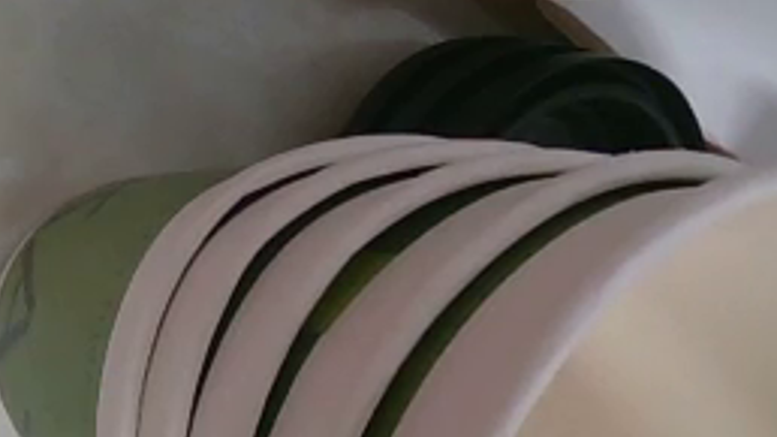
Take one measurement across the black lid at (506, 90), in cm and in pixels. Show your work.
Physical size ≈ 7.3 cm
Endpoints: (380, 81), (687, 104)
Apparent size = √((687 − 380)² + (104 − 81)²) = 308 px
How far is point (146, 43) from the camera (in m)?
0.249
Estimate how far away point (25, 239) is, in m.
0.242
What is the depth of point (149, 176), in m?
0.254
